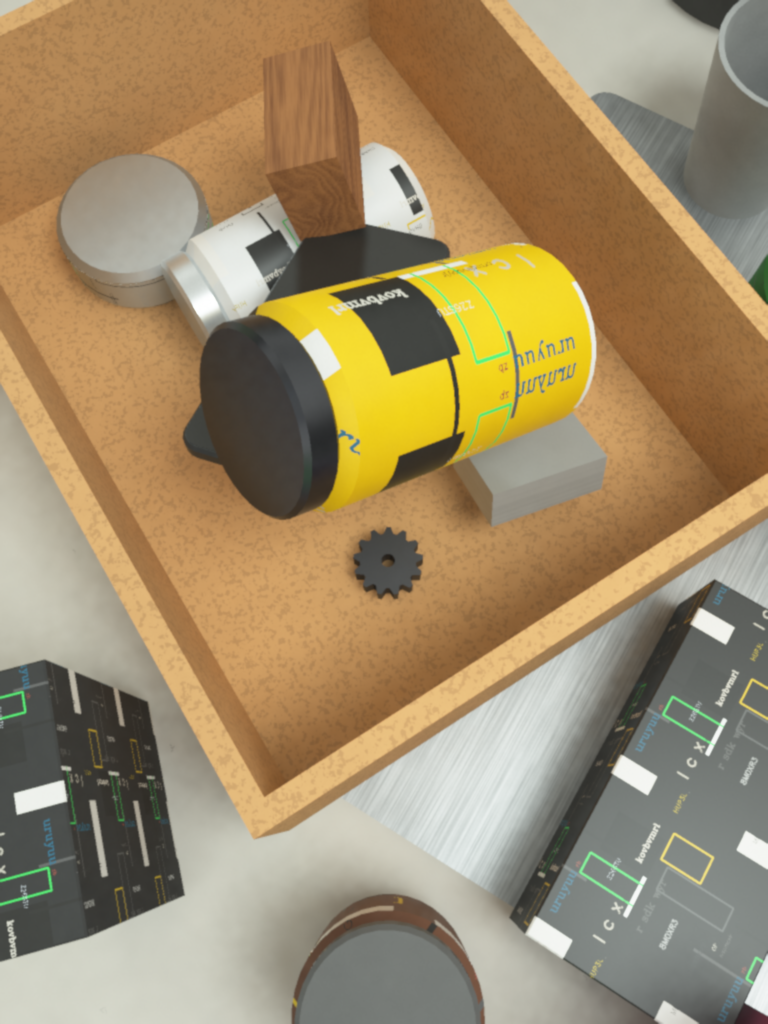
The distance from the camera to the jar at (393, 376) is 32.6cm.
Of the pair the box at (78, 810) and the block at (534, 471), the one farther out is the block.
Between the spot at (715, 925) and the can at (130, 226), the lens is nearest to the spot at (715, 925).
